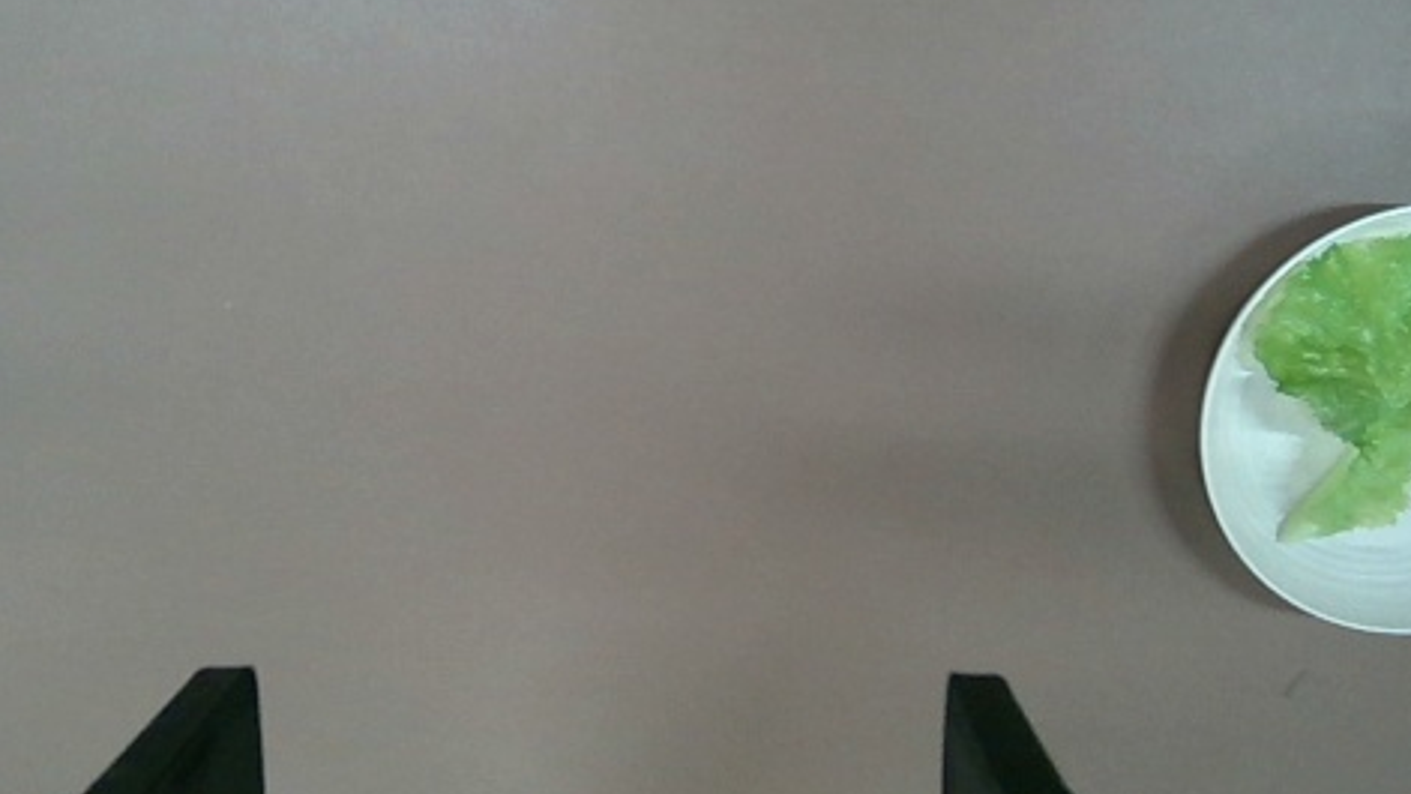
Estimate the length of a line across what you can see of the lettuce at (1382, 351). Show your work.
Physical span ≈ 14.1 cm
Edges: (1367, 242), (1404, 503)
Apparent span = sqrt((1404 - 1367)^2 + (503 - 242)^2) = 264 px
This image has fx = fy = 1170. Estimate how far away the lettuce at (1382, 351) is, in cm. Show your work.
Distance = focal length * physical span / apparent span = 1170 * 14.1 / 264 = 62.5 cm
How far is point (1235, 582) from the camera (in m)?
0.628
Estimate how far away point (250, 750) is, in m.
0.147
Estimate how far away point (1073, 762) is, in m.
0.647
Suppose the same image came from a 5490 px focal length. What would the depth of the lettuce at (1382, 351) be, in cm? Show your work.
Distance = focal length * physical span / apparent span = 5490 * 14.1 / 264 = 293.2 cm
